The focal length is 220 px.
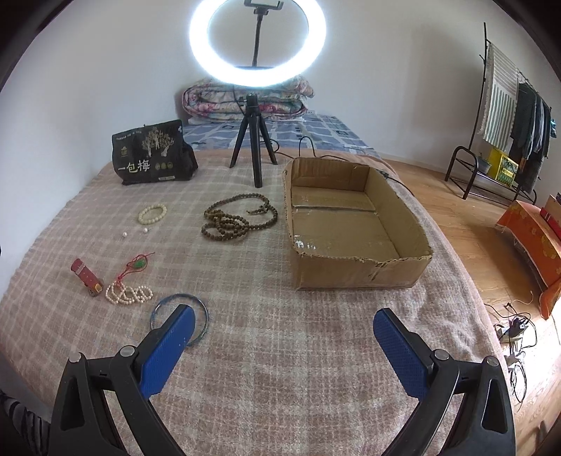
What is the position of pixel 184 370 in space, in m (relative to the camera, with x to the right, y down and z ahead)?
(-0.095, 0.123, 0.167)

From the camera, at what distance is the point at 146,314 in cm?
20.7

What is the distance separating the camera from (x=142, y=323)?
0.646 ft

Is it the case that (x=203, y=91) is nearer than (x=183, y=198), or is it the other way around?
(x=183, y=198)

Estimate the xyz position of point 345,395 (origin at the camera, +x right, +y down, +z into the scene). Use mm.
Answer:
(58, 138, 156)

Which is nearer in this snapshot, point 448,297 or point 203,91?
point 448,297

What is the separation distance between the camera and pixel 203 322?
0.210 m

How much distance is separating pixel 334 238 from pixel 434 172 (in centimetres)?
199.2

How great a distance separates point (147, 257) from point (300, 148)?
60.9 cm

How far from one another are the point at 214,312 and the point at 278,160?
456 mm

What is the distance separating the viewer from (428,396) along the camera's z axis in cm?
4.2

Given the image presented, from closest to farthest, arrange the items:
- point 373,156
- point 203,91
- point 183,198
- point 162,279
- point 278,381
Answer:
point 278,381 < point 162,279 < point 183,198 < point 373,156 < point 203,91

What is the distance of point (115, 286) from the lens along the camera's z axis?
230 millimetres

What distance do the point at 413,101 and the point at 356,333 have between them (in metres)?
1.956

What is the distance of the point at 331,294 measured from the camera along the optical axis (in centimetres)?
24.4

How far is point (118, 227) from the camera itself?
321mm

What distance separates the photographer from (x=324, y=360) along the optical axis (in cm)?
18.3
